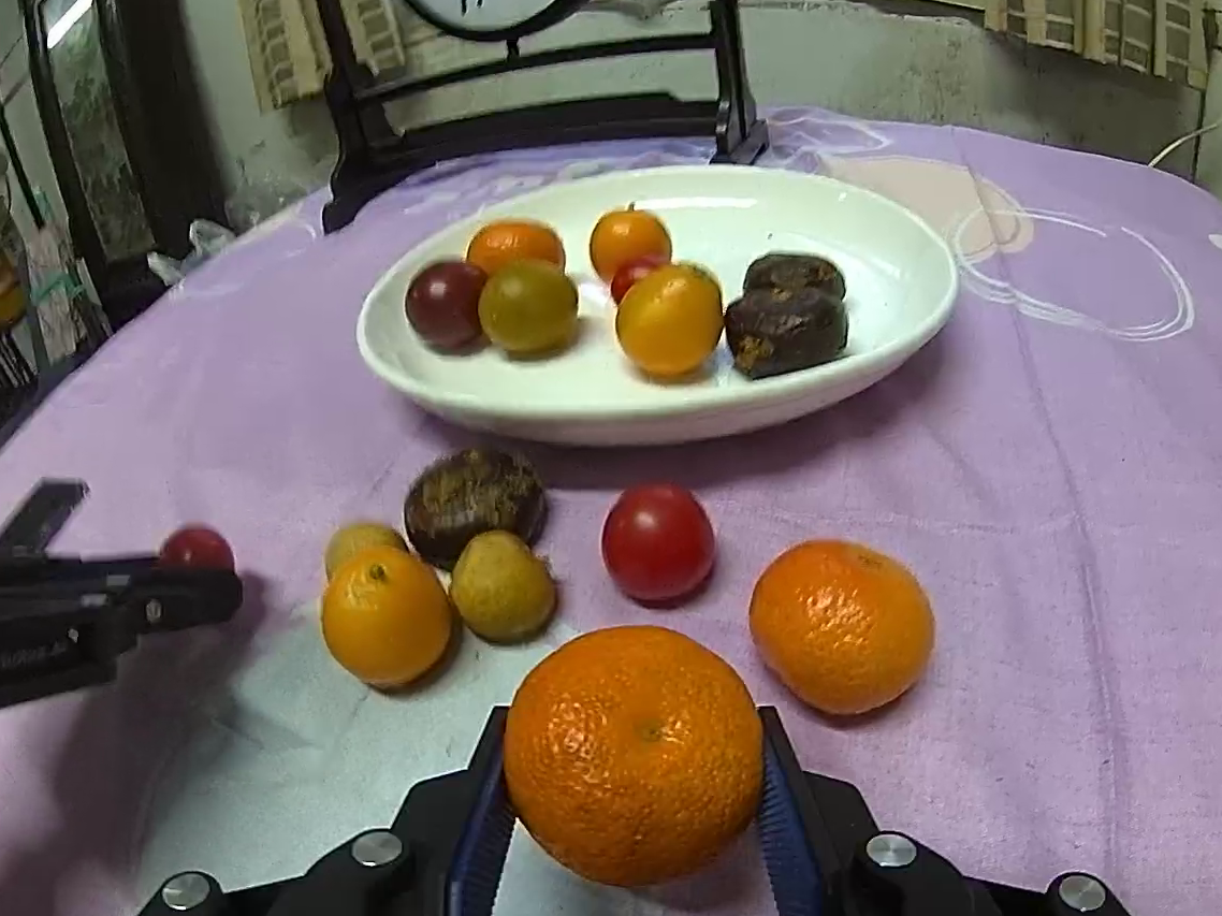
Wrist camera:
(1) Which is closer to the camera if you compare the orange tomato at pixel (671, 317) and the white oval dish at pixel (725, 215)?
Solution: The orange tomato is the nearer one.
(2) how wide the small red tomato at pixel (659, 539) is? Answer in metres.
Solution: The small red tomato at pixel (659, 539): about 0.029 m.
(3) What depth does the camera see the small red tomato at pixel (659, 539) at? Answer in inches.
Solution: It's 6.4 in away.
